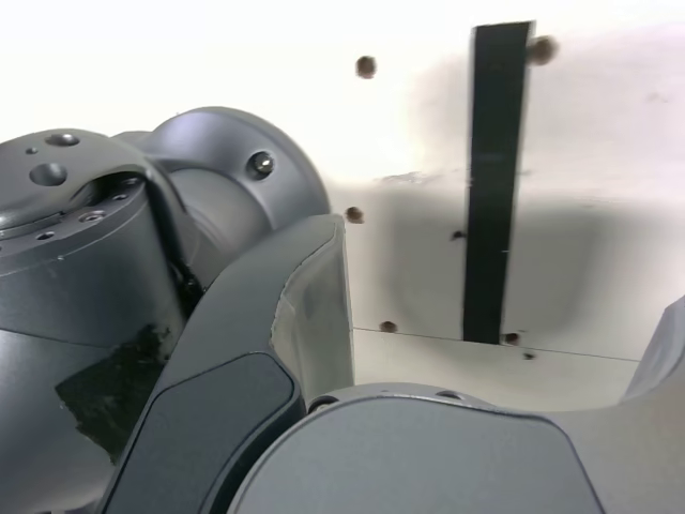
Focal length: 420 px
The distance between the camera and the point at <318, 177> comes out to 0.20 m.
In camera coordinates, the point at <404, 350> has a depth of 0.24 m.
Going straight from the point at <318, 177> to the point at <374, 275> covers 0.06 m.
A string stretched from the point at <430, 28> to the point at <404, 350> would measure 0.16 m.
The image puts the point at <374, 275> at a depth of 0.22 m.
